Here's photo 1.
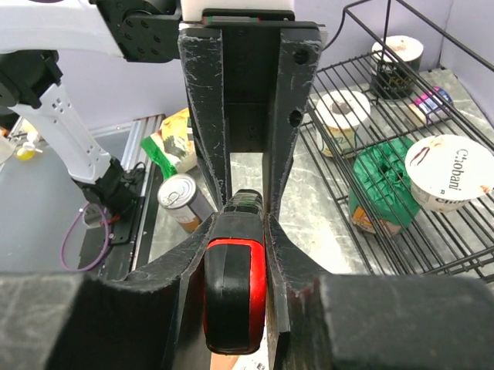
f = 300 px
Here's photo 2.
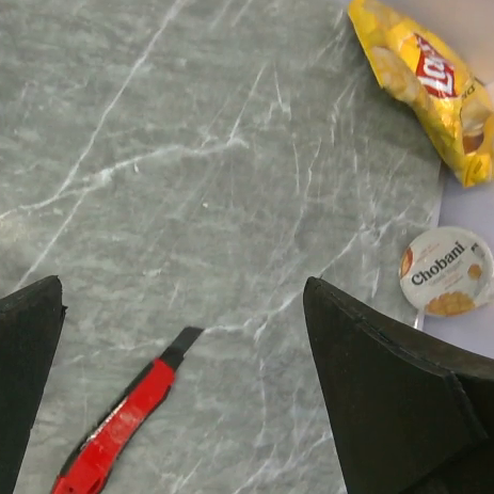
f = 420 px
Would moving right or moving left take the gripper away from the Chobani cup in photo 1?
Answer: Left.
